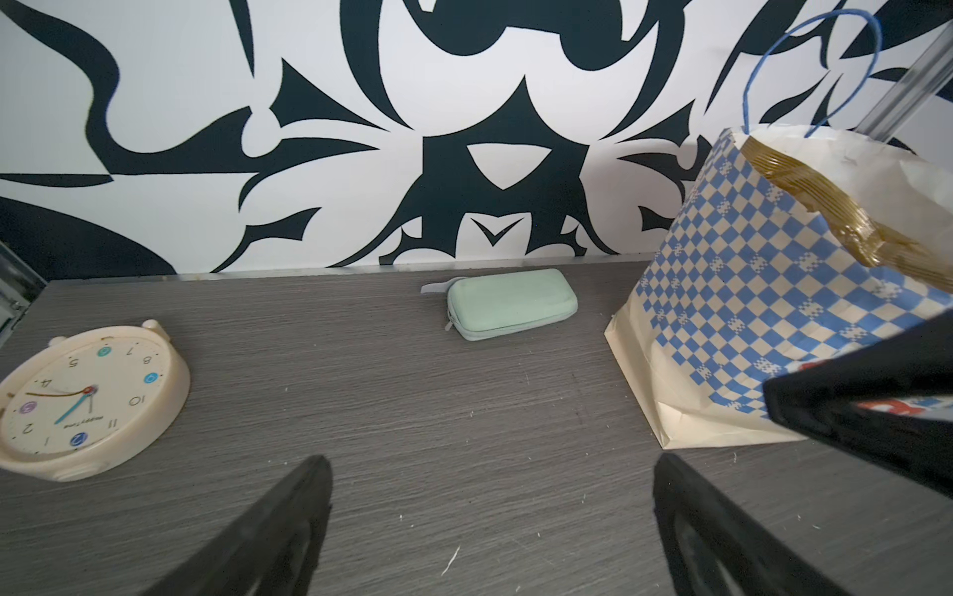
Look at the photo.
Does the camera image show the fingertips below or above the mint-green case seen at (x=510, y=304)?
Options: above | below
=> below
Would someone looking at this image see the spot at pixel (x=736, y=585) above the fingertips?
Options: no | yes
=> no
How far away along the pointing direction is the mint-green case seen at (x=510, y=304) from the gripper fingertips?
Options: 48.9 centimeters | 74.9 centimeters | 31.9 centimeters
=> 31.9 centimeters
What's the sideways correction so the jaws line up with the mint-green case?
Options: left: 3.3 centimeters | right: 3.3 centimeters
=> right: 3.3 centimeters
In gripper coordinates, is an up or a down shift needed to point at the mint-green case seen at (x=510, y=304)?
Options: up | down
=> down
